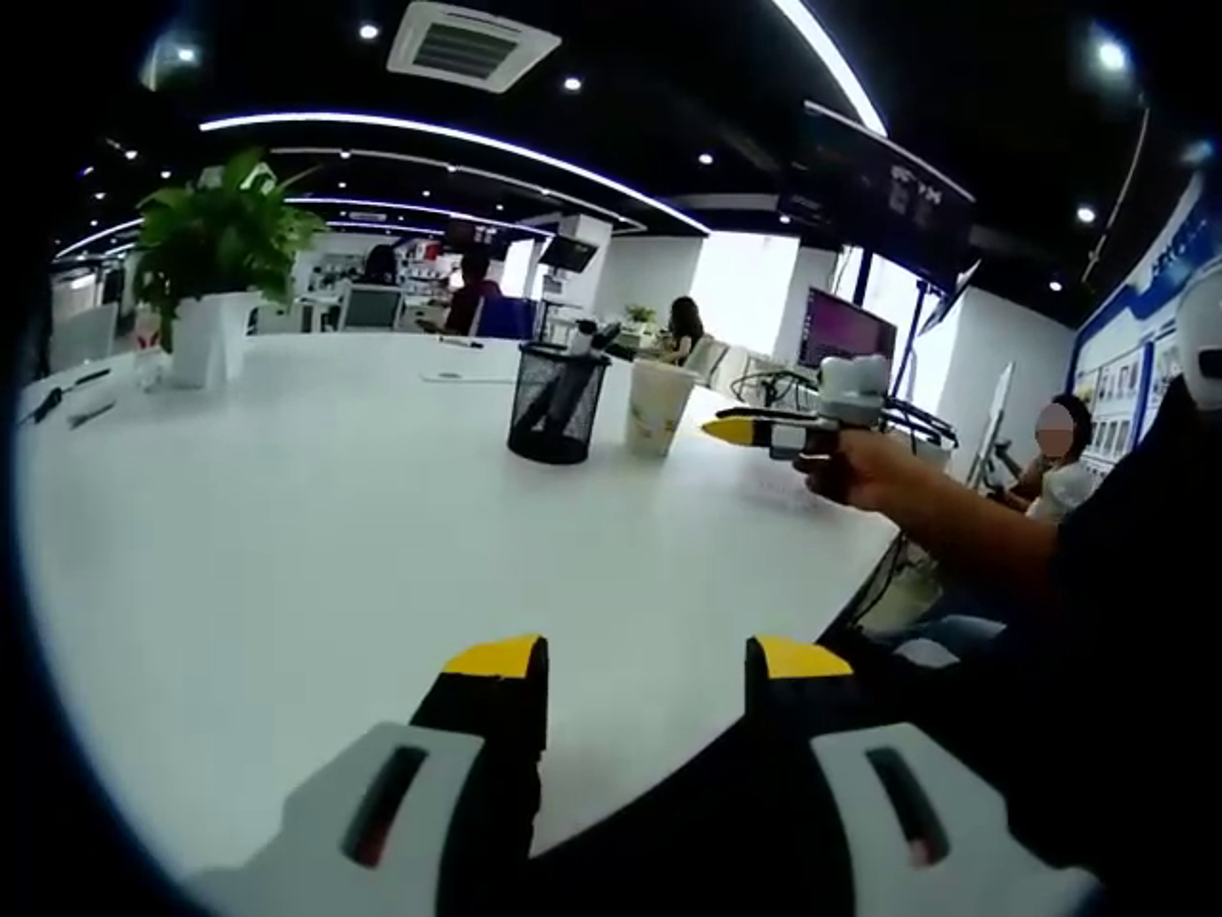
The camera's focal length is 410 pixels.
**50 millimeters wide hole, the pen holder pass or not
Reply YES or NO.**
NO

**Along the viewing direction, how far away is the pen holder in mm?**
339

